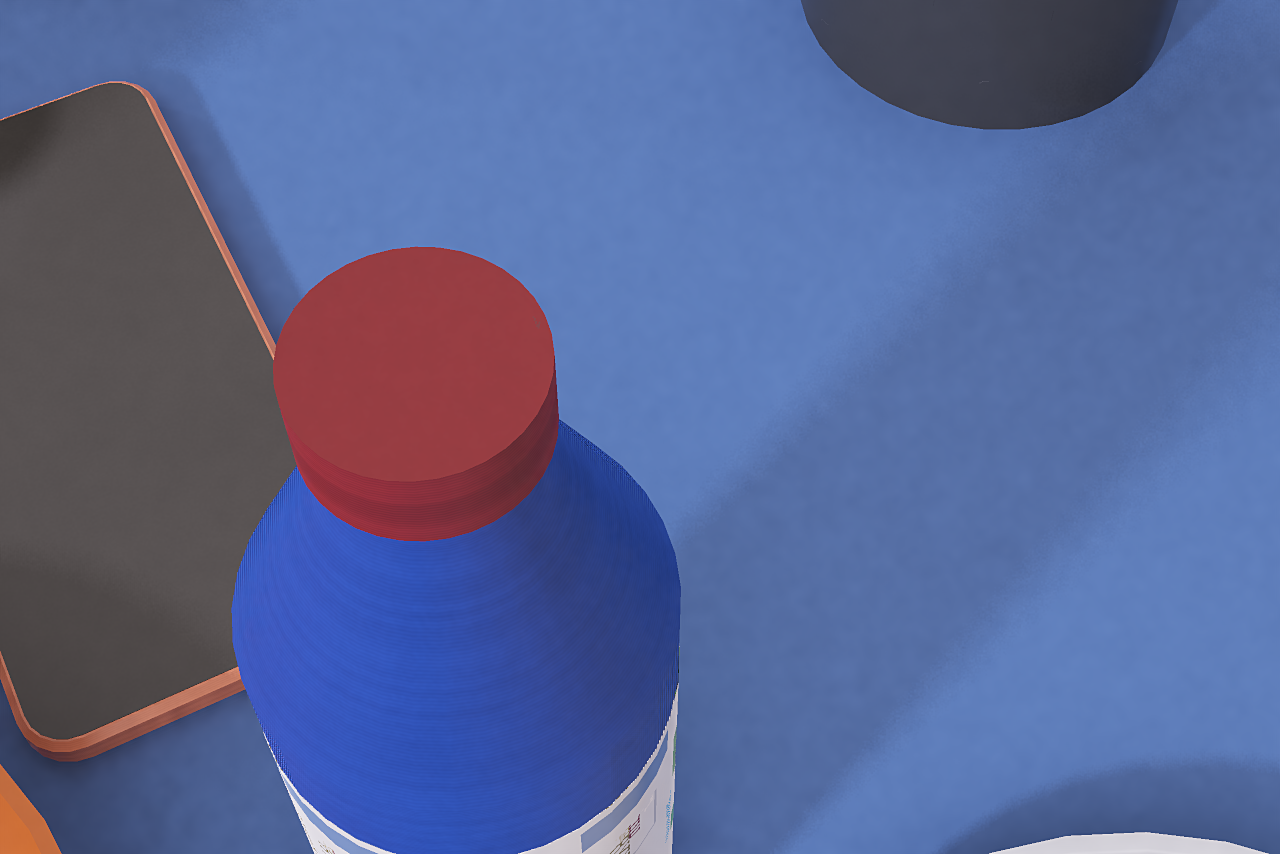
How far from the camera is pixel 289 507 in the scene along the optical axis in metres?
0.235

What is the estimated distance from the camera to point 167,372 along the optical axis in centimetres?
42.1

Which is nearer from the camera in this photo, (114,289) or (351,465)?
(351,465)

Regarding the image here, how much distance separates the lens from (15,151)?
45.3 centimetres

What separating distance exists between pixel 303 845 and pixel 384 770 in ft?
0.475

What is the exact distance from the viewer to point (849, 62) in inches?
18.58

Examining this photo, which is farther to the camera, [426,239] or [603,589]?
[426,239]

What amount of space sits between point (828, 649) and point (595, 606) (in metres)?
0.167

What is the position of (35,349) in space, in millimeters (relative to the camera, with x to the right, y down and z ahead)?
(-131, -17, 425)

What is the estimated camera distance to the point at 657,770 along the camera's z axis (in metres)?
0.274

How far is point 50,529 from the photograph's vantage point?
401 mm

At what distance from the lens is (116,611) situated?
0.392 m

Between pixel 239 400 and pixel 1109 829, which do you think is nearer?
pixel 1109 829

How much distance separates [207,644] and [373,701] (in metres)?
0.164

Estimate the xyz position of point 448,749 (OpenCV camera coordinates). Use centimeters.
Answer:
(-2.3, 3.9, 23.6)

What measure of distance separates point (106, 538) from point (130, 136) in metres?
0.106

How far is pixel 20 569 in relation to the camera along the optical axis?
15.62 inches
